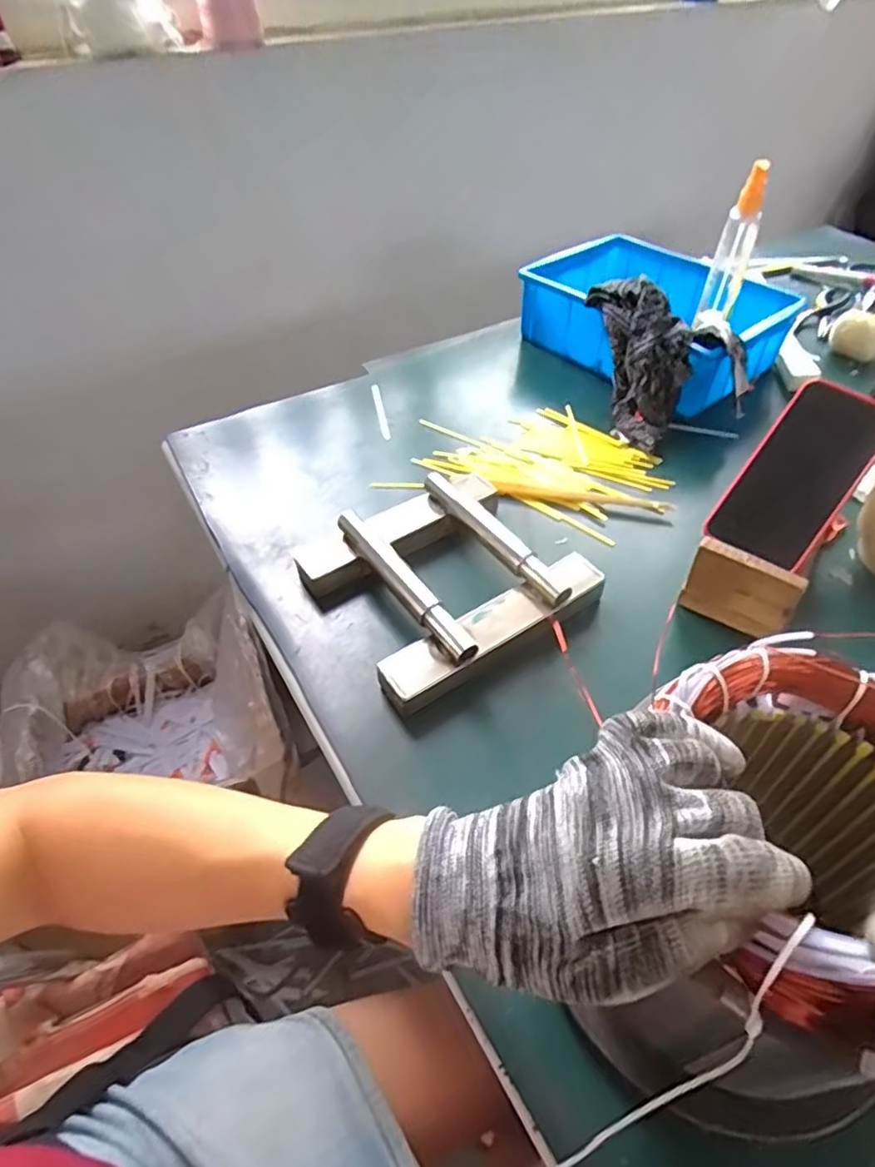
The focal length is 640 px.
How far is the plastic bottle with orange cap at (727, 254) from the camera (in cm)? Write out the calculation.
Endpoints: (763, 158), (708, 329)
Real size ≈ 19.5 cm
Size in the image = sqrt((763 - 708)^2 + (329 - 158)^2) = 180 px
Depth = focal length * real size / size in the image = 640 * 19.5 / 180 = 69.3 cm
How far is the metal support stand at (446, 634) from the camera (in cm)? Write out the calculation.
Endpoints: (382, 690), (590, 561)
Real size ≈ 20.3 cm
Size in the image = sqrt((590 - 382)^2 + (690 - 561)^2) = 245 px
Depth = focal length * real size / size in the image = 640 * 20.3 / 245 = 53.0 cm
